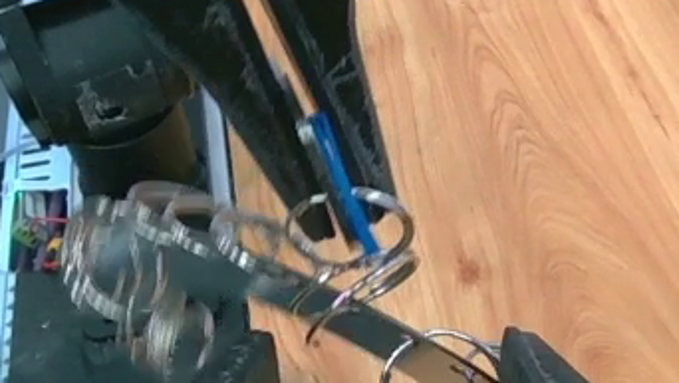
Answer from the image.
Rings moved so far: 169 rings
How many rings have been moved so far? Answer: 169 rings
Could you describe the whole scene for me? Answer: Black robot parts reach over a light wooden surface with a visible grain. Shiny metal rings, some of them blurred, are gathered around a dark strip, and a thin blue piece is between two black fingers. At the left there is a pale blue frame with some coloured wires or small parts inside.
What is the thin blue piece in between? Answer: Two black gripper fingers
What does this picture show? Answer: It shows black robotic grippers around a cluster of silvery metal rings and a thin blue piece, above a wood-grain surface.
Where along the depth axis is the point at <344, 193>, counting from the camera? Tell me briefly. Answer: Close to 0.122 m.
